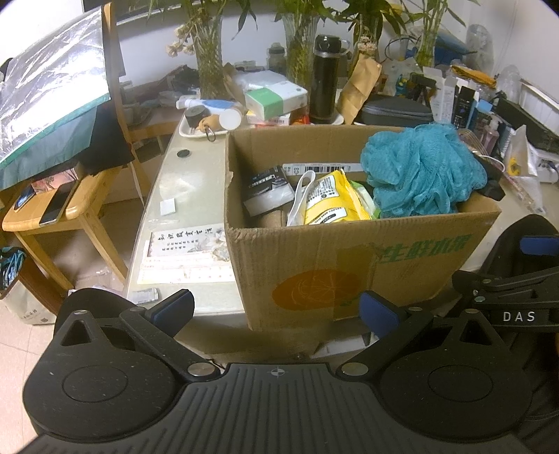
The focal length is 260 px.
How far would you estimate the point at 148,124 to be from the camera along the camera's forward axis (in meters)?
0.852

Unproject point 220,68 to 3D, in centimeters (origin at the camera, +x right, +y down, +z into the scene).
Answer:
(-16.2, -46.7, 62.3)

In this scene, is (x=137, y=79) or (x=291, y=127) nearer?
(x=291, y=127)

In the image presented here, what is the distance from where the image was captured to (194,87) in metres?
0.826

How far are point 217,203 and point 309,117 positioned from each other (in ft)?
1.202

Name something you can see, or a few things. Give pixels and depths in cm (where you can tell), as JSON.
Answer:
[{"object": "brown cardboard box", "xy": [349, 272], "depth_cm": 21.1}, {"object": "yellow packet", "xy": [331, 203], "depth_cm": 24.3}, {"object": "teal mesh bath sponge", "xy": [422, 170]}, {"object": "wooden stool", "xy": [87, 201], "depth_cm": 48.9}, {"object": "black-and-white pack", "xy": [267, 188], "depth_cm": 24.7}]

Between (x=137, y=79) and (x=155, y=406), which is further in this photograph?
(x=137, y=79)

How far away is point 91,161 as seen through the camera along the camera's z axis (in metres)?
0.531

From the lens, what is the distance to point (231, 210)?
197 mm

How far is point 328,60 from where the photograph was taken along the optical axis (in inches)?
19.35

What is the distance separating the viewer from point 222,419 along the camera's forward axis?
43 mm

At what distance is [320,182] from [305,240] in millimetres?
112

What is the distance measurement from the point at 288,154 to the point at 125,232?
0.956m

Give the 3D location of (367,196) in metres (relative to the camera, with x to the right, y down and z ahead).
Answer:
(0.095, -0.038, 0.259)

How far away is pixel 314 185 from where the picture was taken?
0.271 m

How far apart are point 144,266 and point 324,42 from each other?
57.6 centimetres

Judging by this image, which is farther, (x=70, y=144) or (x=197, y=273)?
(x=70, y=144)

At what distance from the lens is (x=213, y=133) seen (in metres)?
0.561
